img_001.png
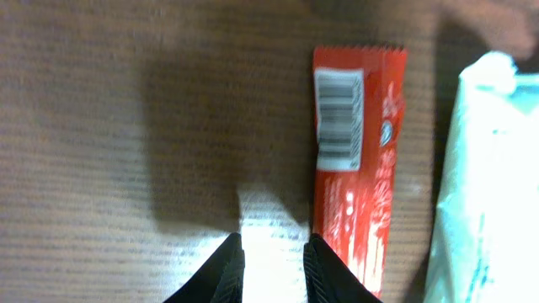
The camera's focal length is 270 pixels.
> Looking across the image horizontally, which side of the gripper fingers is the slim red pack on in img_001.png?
right
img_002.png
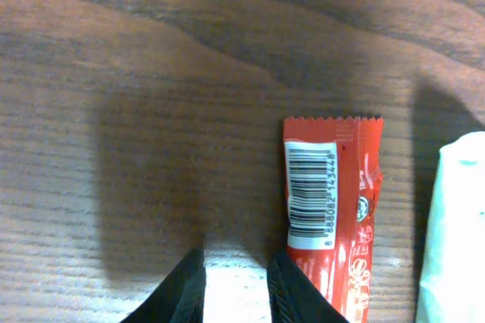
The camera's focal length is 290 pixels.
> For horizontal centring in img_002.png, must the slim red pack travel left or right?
left
